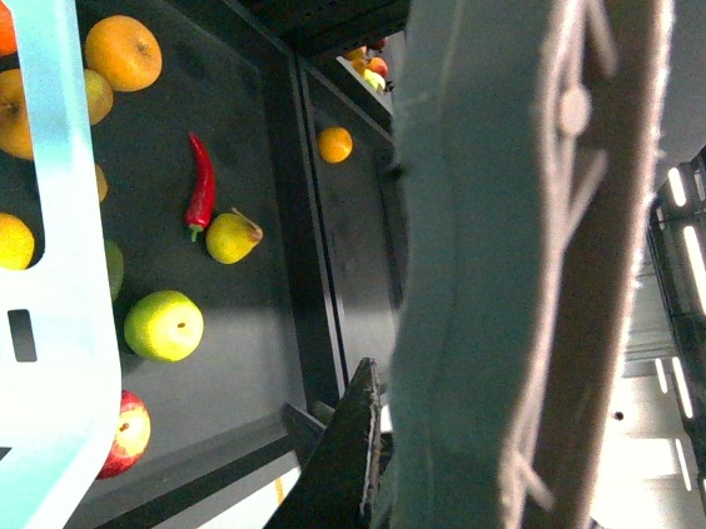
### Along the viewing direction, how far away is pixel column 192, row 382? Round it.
~60 centimeters.

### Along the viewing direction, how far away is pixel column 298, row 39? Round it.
~93 centimeters.

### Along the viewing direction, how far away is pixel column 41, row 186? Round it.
~20 centimeters.

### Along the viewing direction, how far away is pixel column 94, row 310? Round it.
~20 centimeters.

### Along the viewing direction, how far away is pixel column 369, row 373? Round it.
~9 centimeters.

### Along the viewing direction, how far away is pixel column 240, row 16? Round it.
~79 centimeters.

